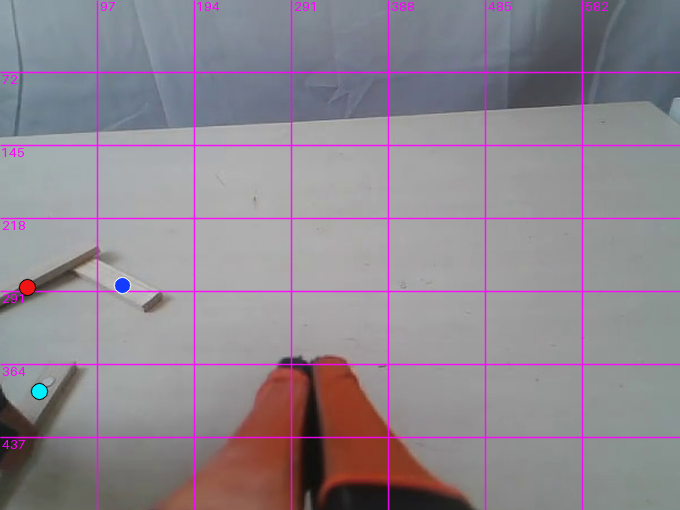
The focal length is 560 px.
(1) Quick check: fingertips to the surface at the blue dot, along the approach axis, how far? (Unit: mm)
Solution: 287
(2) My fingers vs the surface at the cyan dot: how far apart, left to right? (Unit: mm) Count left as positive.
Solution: +169
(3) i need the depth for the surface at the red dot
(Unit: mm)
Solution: 429
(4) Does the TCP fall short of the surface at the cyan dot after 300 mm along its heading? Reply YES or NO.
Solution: NO
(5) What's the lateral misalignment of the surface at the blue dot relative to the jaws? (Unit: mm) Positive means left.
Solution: +141
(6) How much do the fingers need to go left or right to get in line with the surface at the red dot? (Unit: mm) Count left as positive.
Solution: +215
